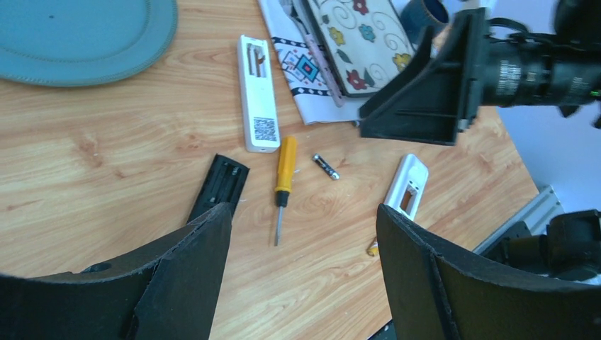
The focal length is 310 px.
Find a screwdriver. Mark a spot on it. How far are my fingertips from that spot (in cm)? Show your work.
Where the fingertips would meet: at (302, 208), depth ≈ 14.9 cm
Screwdriver: at (288, 143), depth ≈ 36.2 cm
Forward = object depth - fingertip depth = 36.2 - 14.9 = 21.3 cm
Right of the fingertips ≈ -1.9 cm
Down from the fingertips ≈ -5.2 cm
Distance = √(forward² + right² + down²) = √(21.3² + (-1.9)² + (-5.2)²) = 22.0 cm
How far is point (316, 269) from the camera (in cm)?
34.6
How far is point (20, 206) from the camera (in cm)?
23.6
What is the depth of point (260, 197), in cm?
33.9
